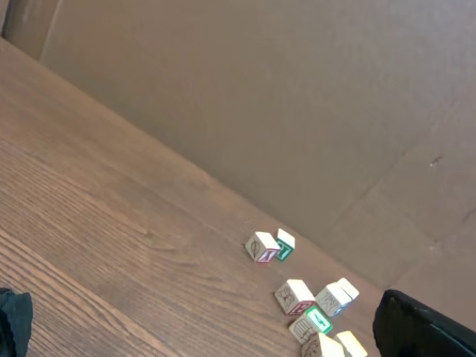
Prompt: What depth direction, closer to the camera or farther from it, takes the white picture cube at x=322, y=347 to the blue-faced cube at x=285, y=238?
Response: Farther.

Prompt: As seen in the frame, on which horizontal side of the blue-faced cube at x=285, y=238 are the fingertips?
Response: Left.

Prompt: to avoid bumping into the white picture cube at x=322, y=347, should the gripper go left or right?
Response: Left.

